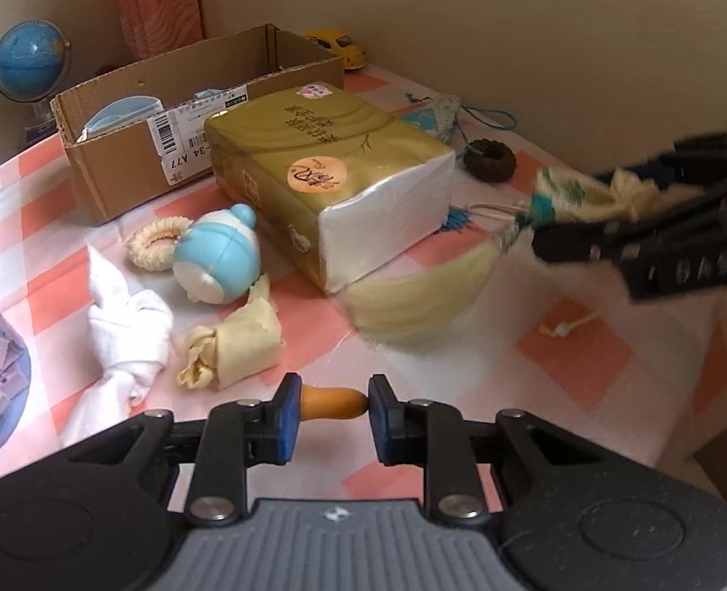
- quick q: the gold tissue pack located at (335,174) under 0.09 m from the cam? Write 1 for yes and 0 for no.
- 0
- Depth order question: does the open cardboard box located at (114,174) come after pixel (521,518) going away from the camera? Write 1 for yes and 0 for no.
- 1
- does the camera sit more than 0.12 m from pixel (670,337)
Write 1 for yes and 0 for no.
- 1
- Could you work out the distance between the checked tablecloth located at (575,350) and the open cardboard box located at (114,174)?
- They're about 0.306 m apart.
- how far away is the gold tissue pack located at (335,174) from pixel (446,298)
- That's roughly 0.080 m.
